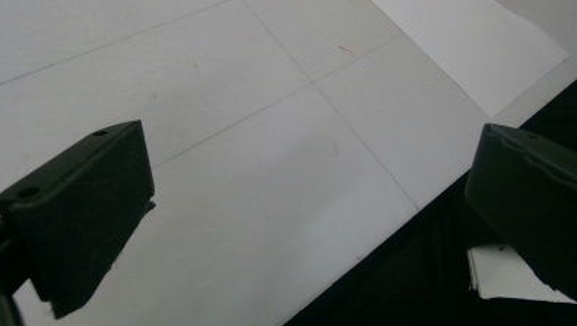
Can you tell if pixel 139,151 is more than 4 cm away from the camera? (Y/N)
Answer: Y
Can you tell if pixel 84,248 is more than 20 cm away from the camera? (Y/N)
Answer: N
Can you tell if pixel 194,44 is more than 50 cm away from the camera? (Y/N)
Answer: N
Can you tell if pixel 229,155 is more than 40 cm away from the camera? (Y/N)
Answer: N
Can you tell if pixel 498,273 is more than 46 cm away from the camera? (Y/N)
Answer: N
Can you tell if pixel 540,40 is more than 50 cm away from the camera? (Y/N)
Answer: N
